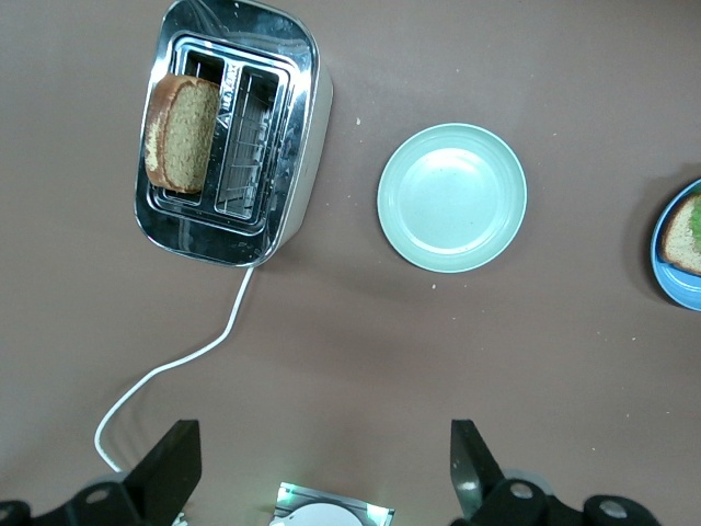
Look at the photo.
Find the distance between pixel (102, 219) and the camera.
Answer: about 61 centimeters
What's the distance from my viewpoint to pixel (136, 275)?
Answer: about 62 centimeters
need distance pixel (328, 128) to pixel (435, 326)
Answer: about 32 centimeters
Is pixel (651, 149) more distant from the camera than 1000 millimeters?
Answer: no
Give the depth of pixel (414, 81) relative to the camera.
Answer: about 55 centimeters
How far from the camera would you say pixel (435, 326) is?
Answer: about 63 centimeters
